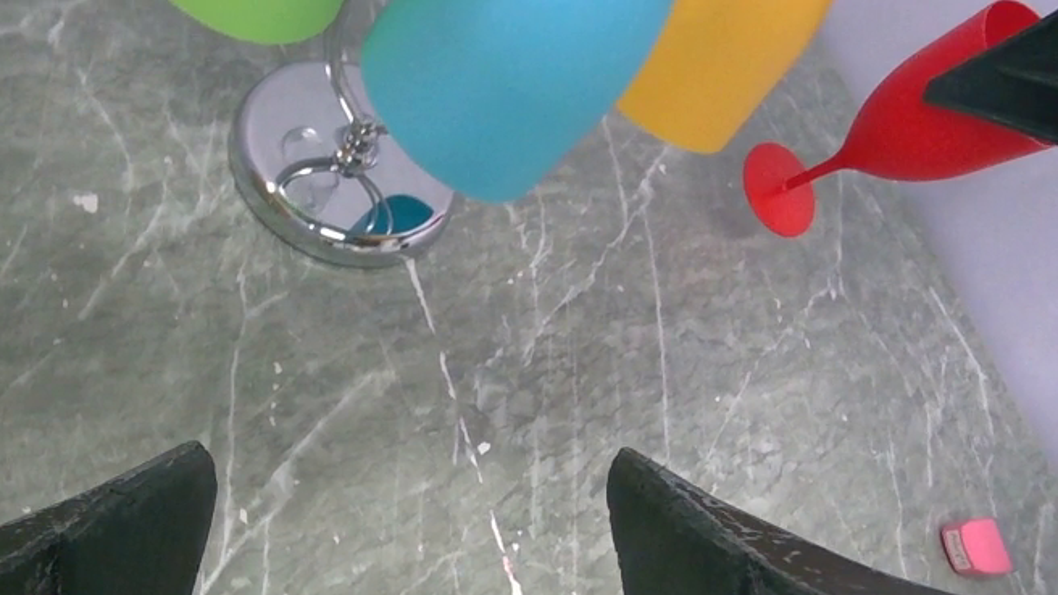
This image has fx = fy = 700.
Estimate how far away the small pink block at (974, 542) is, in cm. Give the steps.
Physical size ~ 4.2 cm
Edge pixels: (969, 521), (982, 575)
Size in pixels = sqrt((982 - 969)**2 + (575 - 521)**2) = 56 px
Depth = focal length * physical size / size in pixels = 700 * 4.2 / 56 = 52.5 cm
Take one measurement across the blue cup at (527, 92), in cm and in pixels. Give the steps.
Physical size ~ 8.5 cm
Edge pixels: (366, 92), (623, 92)
Size in pixels = 623 - 366 = 257 px
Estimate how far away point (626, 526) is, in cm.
13.3
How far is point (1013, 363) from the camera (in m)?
0.69
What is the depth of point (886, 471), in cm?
55.3
